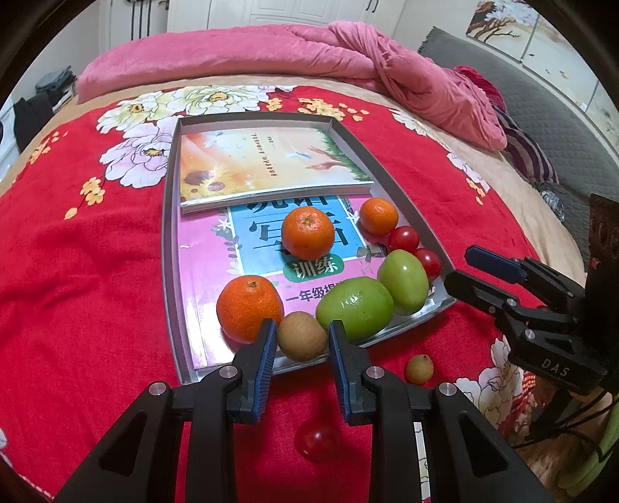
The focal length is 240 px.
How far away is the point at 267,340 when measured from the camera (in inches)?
3.92

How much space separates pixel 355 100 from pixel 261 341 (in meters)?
0.513

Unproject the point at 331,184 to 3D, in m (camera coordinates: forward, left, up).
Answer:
(0.233, -0.028, 0.082)

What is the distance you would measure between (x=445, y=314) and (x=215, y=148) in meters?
0.301

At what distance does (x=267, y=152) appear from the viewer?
252mm

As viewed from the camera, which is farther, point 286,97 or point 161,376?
point 286,97

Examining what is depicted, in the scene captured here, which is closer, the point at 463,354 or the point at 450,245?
the point at 463,354

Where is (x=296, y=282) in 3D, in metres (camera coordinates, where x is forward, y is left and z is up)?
(0.179, 0.006, -0.013)

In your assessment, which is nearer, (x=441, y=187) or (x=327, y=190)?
(x=327, y=190)

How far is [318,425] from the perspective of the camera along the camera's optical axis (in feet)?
0.409

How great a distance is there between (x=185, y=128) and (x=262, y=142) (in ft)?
0.349

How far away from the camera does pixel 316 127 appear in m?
0.312

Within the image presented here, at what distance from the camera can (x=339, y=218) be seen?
0.227 metres

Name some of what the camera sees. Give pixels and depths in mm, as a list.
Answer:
- cherry tomato (317, 441): 115 mm
- kiwi (302, 336): 112 mm
- pink workbook (205, 279): 164 mm
- tangerine (250, 308): 123 mm

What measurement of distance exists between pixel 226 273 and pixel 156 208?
9.7 cm

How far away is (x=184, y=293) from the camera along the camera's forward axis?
15.5 cm

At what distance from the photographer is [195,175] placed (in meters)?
0.206

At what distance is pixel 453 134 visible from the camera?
22.31 inches
